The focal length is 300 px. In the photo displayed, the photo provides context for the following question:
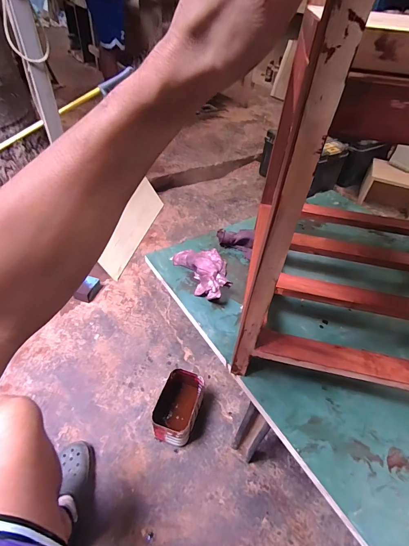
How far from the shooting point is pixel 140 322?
1139 mm

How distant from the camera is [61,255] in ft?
0.684

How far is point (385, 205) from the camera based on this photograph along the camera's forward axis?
5.807ft

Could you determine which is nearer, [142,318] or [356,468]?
[356,468]

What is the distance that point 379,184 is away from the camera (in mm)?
1743

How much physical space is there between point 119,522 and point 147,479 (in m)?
0.104

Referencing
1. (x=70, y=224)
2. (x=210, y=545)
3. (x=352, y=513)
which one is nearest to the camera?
(x=70, y=224)

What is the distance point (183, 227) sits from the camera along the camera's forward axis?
1590 millimetres

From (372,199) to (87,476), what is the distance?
1.925m

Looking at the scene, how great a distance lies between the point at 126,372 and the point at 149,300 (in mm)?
309

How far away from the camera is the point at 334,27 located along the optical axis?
0.190 meters

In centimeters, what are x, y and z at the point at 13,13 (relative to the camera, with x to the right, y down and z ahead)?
(-53.5, -72.7, 84.7)

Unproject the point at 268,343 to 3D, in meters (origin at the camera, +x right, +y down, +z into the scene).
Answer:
(0.096, 0.106, 0.456)

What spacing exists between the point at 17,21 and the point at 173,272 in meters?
0.871

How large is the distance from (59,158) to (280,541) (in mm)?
925

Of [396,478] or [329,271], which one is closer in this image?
[396,478]

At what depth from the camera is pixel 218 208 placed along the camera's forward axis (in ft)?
5.753

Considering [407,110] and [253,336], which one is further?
[253,336]

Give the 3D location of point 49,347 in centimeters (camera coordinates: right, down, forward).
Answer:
(-54.2, 25.9, 105.5)

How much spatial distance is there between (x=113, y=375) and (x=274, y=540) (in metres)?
0.616

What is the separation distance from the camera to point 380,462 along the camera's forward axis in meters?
0.422

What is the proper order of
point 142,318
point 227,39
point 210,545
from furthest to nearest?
point 142,318 → point 210,545 → point 227,39

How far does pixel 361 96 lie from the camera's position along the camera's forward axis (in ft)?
0.747
